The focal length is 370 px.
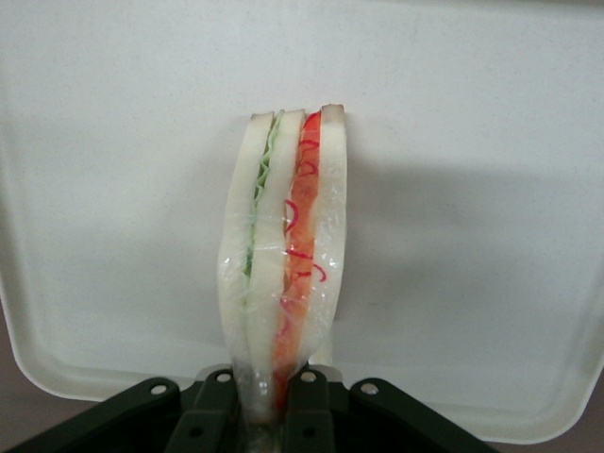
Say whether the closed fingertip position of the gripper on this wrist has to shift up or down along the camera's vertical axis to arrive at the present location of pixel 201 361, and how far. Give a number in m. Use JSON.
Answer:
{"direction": "down", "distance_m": 0.037}

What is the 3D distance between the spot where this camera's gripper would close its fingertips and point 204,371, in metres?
0.12

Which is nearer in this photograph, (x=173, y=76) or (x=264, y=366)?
(x=264, y=366)

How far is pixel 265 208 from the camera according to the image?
0.15 m

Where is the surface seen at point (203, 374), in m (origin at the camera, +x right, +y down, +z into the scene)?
(-0.070, 0.099, 0.253)

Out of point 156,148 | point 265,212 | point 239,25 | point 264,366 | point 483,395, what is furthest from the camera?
point 483,395

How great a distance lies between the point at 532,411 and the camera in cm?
25.0

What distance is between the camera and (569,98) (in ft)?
0.61

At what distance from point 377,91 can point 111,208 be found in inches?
6.53

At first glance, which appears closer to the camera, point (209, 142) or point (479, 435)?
point (209, 142)

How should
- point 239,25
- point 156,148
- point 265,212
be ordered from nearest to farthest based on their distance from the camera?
point 265,212
point 239,25
point 156,148

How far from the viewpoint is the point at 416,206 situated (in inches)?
8.15

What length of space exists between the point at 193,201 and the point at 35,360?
167 millimetres

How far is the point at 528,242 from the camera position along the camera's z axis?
8.31 inches

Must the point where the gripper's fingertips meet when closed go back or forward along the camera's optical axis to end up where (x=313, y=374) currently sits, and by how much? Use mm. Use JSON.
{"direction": "back", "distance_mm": 44}

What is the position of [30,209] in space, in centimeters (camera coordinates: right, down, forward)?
(-16.6, -1.4, 22.0)

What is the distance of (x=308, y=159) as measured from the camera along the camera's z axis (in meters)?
0.16

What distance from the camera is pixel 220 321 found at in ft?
0.79

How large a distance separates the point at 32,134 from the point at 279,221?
0.538 ft

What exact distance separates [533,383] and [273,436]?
0.21m

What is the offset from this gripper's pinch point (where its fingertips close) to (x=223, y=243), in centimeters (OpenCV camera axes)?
(-1.9, -4.8, -2.4)

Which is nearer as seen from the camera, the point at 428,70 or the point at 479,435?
the point at 428,70

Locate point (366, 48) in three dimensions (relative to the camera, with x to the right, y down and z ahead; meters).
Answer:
(0.031, -0.092, 0.183)

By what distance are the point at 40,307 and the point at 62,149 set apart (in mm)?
110

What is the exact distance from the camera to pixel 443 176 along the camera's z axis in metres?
0.20

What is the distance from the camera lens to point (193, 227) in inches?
8.62

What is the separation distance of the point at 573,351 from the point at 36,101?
35.3 cm
